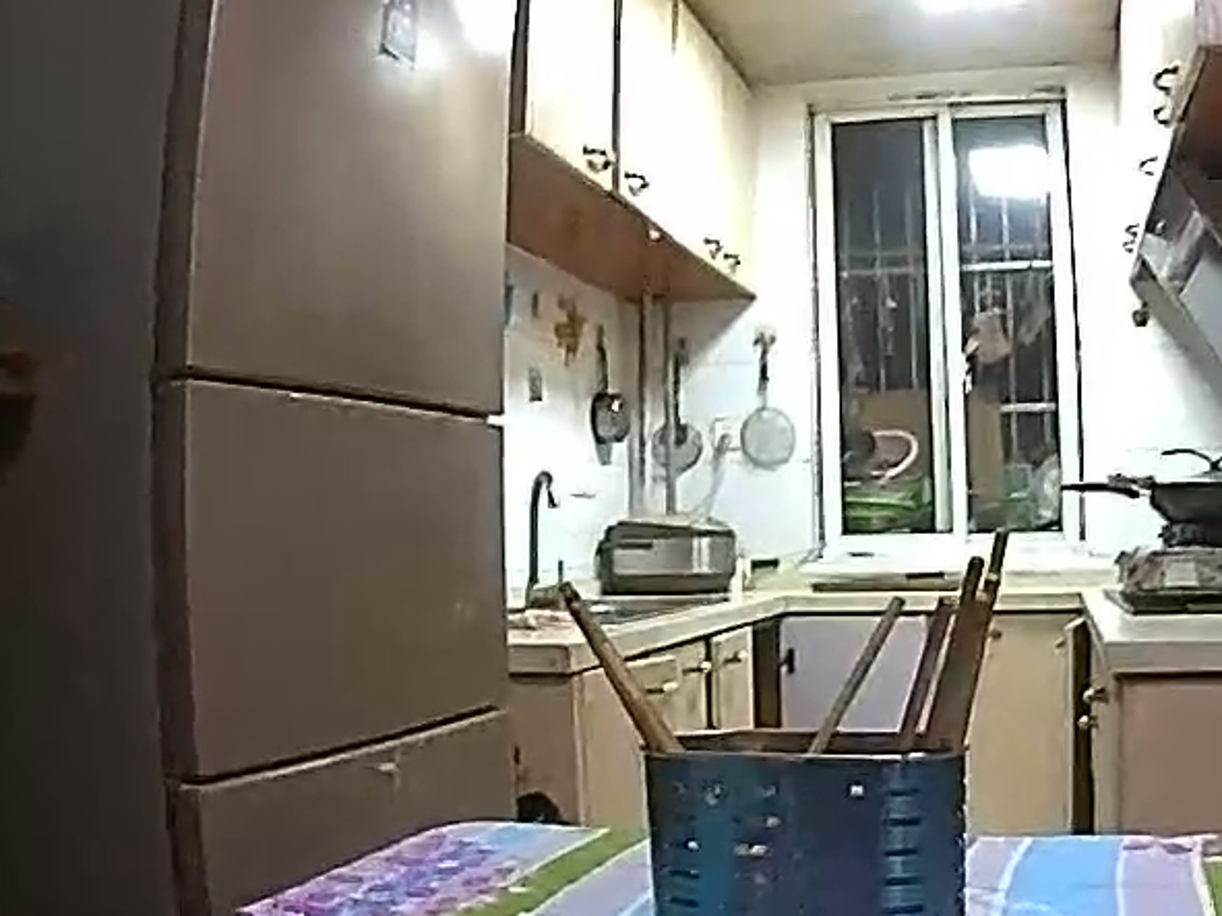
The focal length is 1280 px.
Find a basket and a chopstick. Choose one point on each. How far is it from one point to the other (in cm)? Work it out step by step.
Basket: pixel (811, 883), depth ≈ 55.7 cm
Chopstick: pixel (639, 706), depth ≈ 57.8 cm
Difference in the image plane ≈ 11.0 cm
Depth difference = 57.8 − 55.7 = 2.1 cm
Distance = √(difference in the image plane² + depth difference²) = √(11.0² + 2.1²) = 11.2 cm
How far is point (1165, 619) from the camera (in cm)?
209.7
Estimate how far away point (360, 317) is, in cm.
121.8
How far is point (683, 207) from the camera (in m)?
3.04
